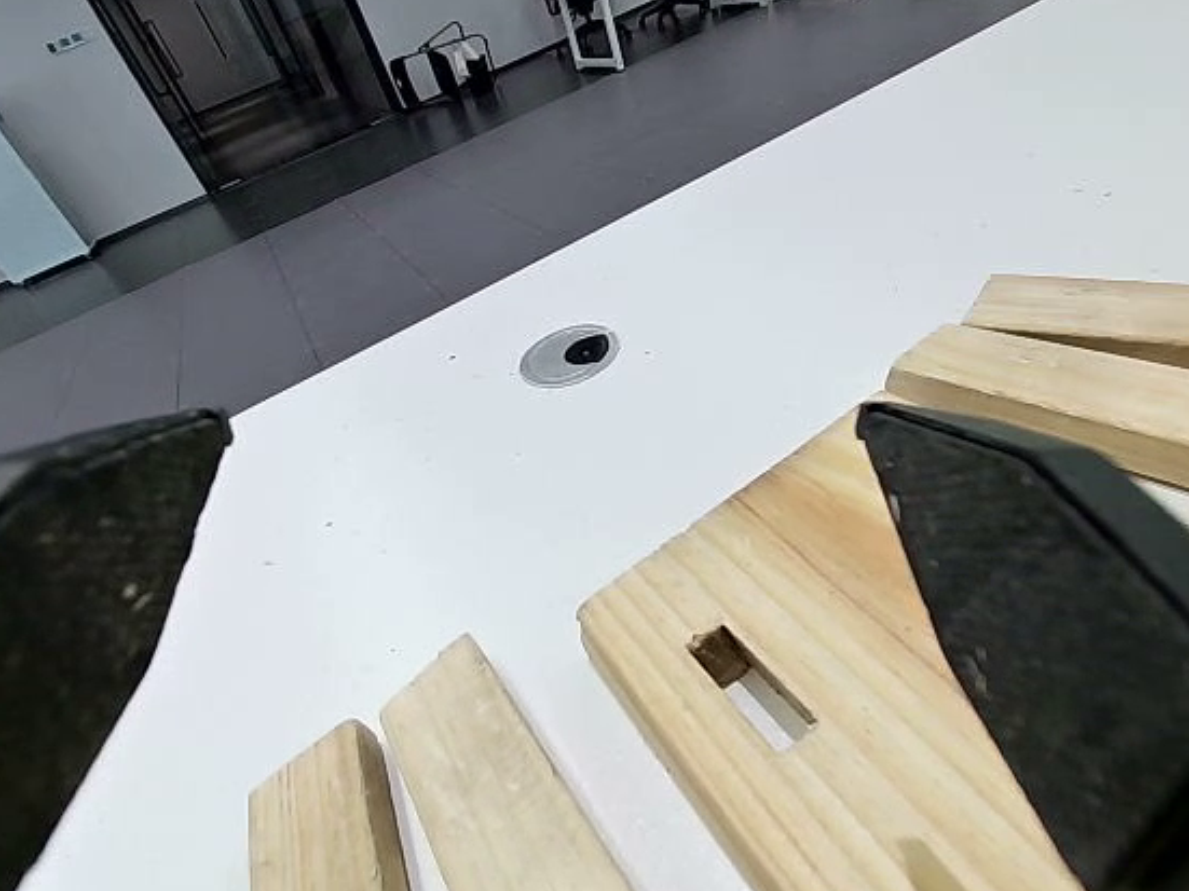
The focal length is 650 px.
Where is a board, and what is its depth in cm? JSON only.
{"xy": [510, 835], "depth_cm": 17.1}
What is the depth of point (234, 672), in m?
0.27
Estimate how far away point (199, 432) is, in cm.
8.8
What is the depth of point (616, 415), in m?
0.34
